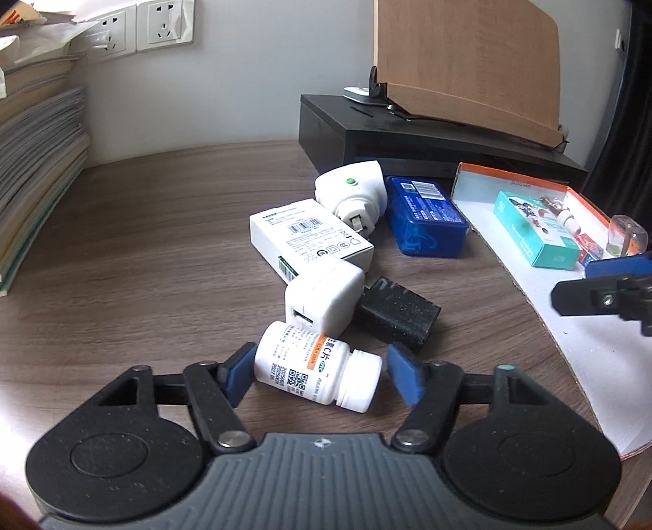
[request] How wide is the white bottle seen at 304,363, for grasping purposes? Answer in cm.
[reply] 3.1
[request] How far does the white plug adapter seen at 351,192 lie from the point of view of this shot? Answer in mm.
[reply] 232
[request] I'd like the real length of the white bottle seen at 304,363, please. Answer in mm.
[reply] 57
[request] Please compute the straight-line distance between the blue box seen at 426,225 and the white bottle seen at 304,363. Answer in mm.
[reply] 154
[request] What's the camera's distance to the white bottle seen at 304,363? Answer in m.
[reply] 0.133
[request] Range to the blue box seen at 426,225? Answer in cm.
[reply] 22.9
